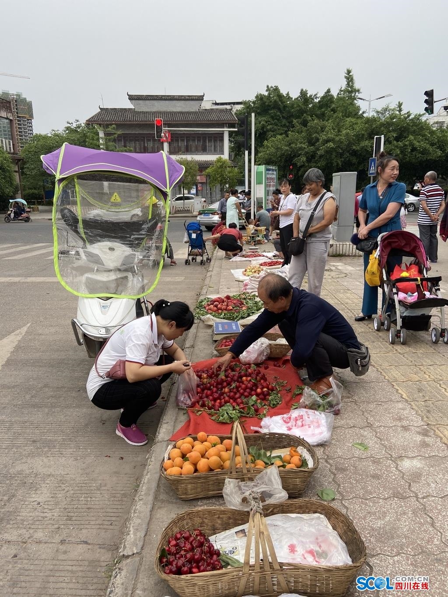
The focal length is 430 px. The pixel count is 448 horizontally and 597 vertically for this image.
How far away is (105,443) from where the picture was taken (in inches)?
145

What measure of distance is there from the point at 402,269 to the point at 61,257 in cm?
426

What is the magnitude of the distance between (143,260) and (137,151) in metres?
40.7

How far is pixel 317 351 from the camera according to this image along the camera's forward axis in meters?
3.80

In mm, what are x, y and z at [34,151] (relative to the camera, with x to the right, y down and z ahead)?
(-16483, -12843, 37406)

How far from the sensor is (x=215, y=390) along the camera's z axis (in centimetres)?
393

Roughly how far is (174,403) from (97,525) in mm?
1436

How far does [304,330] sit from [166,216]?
301 cm

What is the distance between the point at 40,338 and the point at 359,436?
461cm

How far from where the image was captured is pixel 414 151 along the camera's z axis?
30.2m

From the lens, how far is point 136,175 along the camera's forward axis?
575 cm

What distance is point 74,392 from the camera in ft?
15.0

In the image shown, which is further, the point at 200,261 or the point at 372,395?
the point at 200,261

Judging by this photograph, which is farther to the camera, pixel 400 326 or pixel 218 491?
pixel 400 326

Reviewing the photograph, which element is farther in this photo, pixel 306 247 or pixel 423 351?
pixel 306 247

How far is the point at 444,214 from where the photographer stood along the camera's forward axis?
25.8 ft

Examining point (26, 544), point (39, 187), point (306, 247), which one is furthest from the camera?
point (39, 187)

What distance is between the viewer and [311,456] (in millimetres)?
2879

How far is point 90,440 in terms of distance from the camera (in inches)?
146

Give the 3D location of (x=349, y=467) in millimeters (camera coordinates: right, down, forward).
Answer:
(877, 1184, 3004)

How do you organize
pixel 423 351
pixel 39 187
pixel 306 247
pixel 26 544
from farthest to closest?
pixel 39 187, pixel 306 247, pixel 423 351, pixel 26 544

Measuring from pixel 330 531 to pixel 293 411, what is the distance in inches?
51.5

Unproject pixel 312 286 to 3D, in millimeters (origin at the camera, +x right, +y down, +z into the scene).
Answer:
(1229, -164, 5957)
